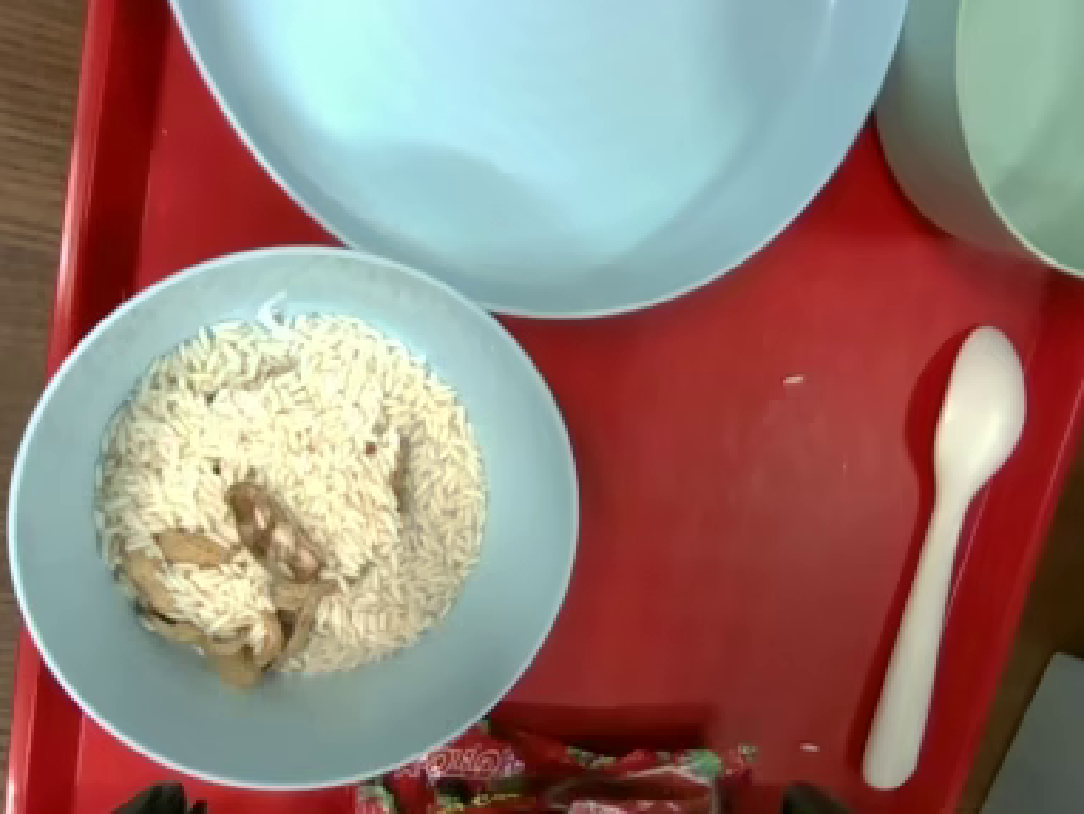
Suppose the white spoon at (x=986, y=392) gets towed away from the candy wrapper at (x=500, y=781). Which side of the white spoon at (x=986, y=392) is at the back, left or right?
Left.
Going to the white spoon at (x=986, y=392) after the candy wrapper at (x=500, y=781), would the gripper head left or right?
Right.
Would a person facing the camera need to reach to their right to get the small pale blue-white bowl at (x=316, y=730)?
Yes.
